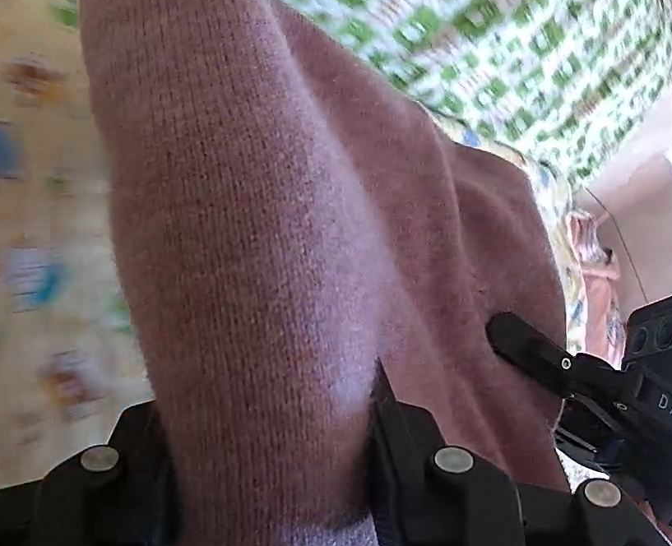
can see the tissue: false
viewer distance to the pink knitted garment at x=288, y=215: 0.085 m
